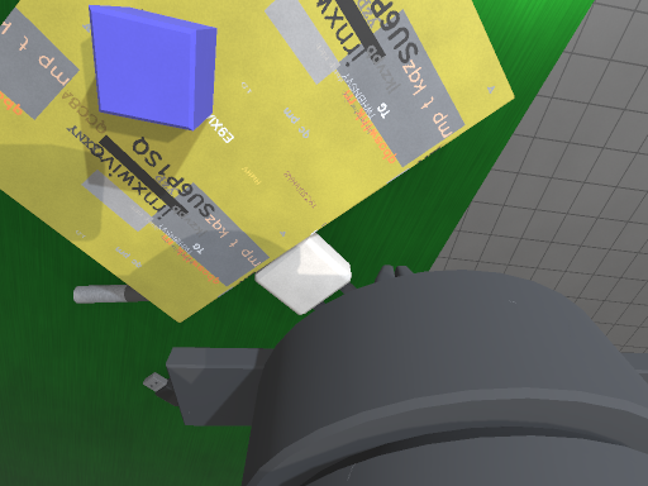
1. Advance the TCP 4 inches along its approach direction: would it remain short of the charger?
No.
2. How should I move, left or right, to get my gripper in line with the book?
Left.
3. Are my finger tips less than 4.9 inches off from the spot at (22, 136)?
No.
4. if the hand moves 4.8 inches straight ahead, does it still fall short of the battery
No.
